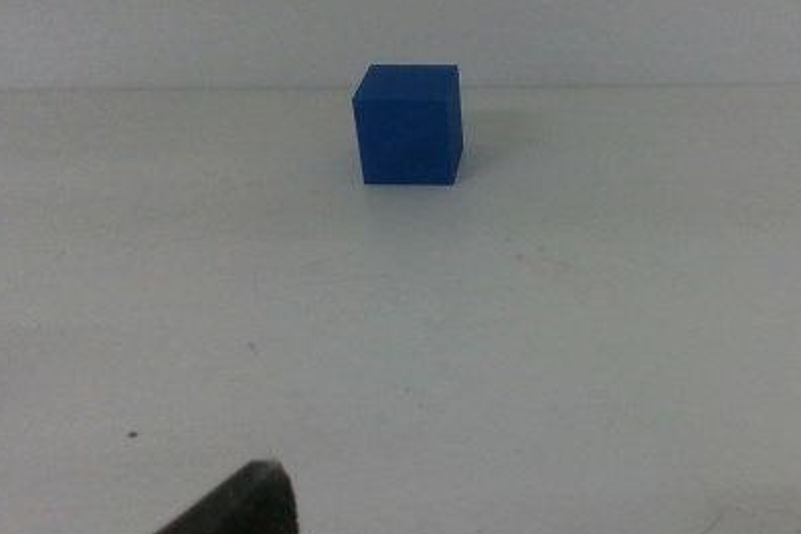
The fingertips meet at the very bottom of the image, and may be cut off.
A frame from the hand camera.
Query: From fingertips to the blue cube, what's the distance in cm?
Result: 40.2cm
